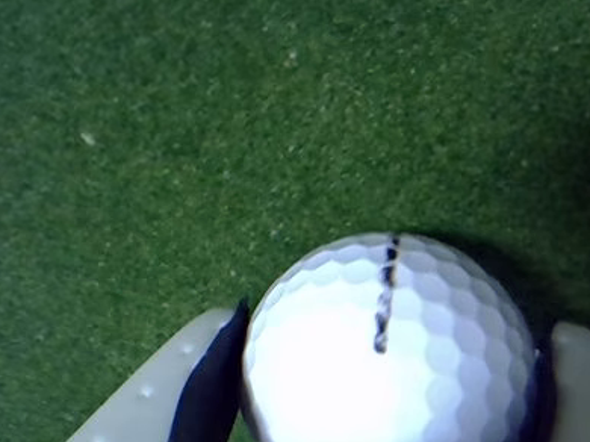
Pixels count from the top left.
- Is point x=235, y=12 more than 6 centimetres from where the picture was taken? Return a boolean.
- True
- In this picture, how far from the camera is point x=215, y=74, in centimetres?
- Around 10.4 centimetres
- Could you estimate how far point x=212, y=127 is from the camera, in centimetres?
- Around 10.7 centimetres
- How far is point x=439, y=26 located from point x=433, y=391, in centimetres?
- Around 6.7 centimetres
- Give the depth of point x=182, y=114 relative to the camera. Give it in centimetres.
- Around 10.6 centimetres
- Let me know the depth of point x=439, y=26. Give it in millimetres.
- Around 107 millimetres
